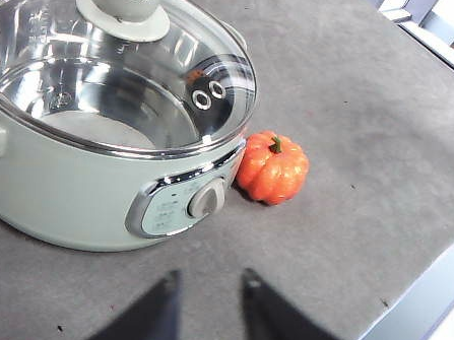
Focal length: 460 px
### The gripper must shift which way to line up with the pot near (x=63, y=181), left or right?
Left.

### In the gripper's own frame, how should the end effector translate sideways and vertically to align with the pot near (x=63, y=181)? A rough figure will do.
10 cm to the left / 3 cm down.

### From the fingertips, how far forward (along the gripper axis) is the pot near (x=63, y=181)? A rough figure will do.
18 cm.

